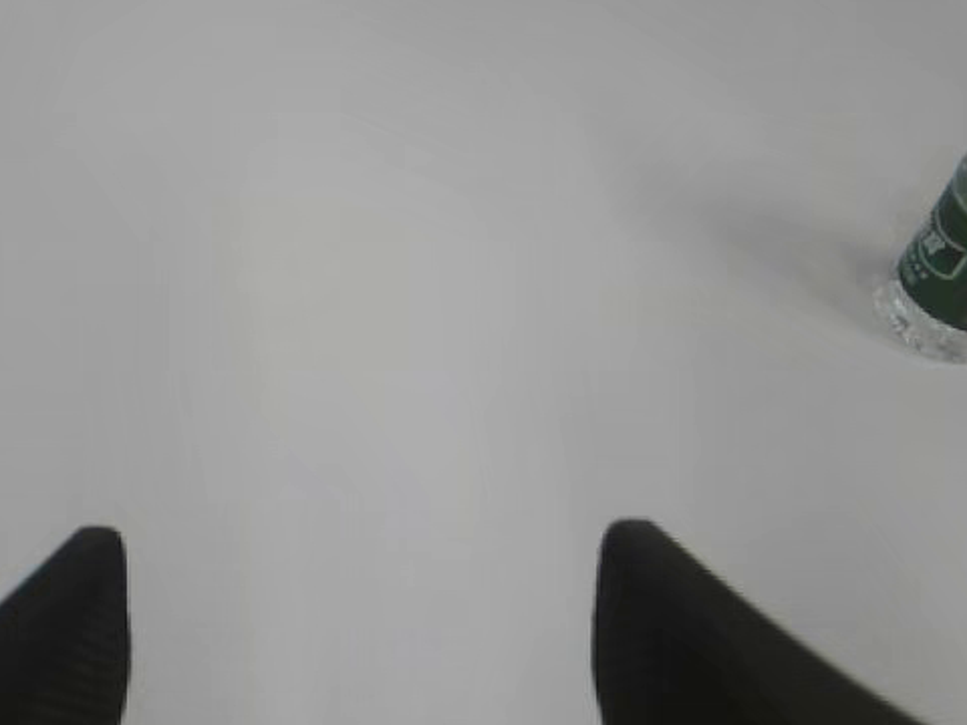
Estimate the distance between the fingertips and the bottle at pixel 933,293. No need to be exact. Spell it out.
Four hundred twenty-three millimetres.
